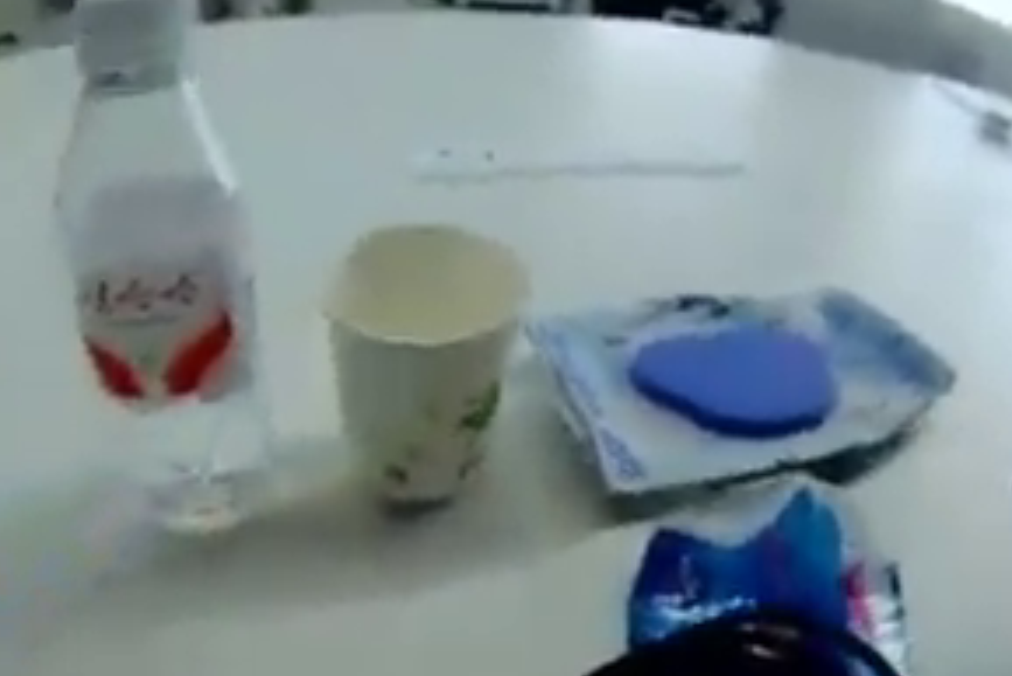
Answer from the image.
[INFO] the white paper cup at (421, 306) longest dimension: 9.6 cm
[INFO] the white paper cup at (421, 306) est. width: 5.4 cm
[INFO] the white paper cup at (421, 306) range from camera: 25.6 cm
